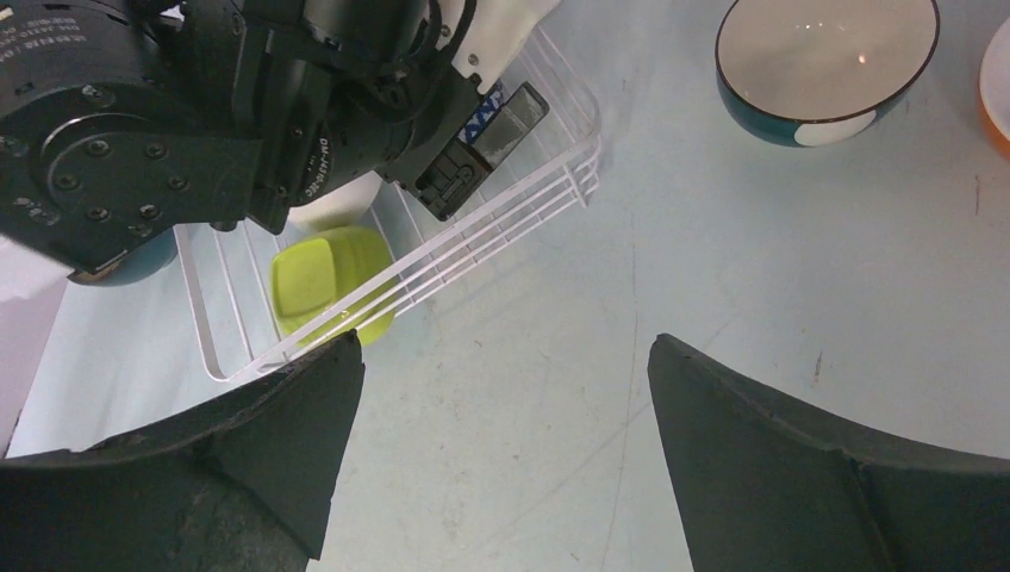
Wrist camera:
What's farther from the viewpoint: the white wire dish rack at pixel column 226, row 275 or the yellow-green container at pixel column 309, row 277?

I think the white wire dish rack.

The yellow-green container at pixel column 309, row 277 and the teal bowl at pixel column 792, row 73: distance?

Around 14.6 in, point to point.

